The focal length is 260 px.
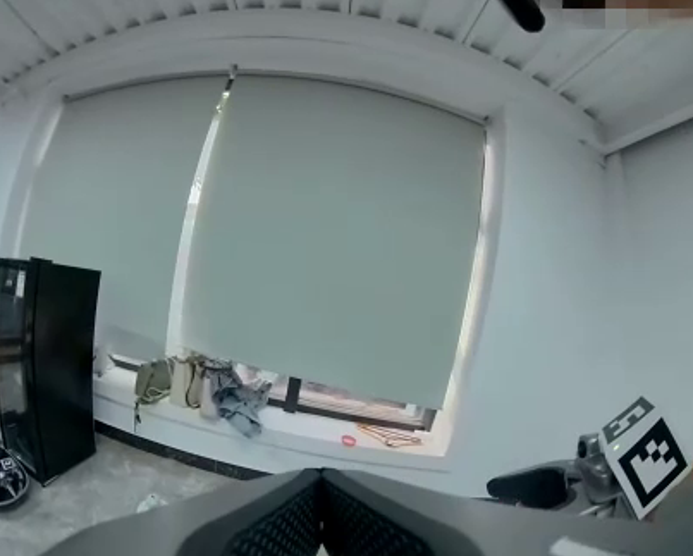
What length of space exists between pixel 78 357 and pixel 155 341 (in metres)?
0.542

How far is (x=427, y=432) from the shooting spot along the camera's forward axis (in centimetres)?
150.2

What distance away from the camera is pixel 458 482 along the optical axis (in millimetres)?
1222

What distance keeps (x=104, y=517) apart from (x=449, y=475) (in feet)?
6.126

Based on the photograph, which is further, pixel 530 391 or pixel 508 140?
pixel 508 140

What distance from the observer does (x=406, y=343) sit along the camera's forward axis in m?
1.477

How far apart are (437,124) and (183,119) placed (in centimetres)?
171.0

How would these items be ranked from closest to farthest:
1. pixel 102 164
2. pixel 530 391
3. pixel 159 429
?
1. pixel 159 429
2. pixel 530 391
3. pixel 102 164

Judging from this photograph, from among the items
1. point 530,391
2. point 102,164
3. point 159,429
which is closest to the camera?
point 159,429

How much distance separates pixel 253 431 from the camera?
1057 millimetres

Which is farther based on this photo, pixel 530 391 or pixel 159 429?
pixel 530 391

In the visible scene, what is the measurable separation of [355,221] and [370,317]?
566 mm

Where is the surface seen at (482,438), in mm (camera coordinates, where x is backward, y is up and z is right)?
(-1269, -901, 841)

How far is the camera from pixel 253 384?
1.348 meters

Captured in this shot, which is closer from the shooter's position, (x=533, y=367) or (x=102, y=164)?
(x=533, y=367)

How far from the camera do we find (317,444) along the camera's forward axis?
116.8 cm

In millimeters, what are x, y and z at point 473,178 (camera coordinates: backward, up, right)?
(-1653, 675, 828)

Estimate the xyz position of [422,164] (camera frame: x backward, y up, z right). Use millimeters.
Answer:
(-1625, 722, 475)

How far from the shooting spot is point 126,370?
52.24 inches

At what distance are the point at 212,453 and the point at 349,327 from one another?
3.569ft

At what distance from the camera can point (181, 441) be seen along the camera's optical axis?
1096mm

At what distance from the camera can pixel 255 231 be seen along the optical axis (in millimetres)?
1497

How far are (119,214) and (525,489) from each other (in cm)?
227.2
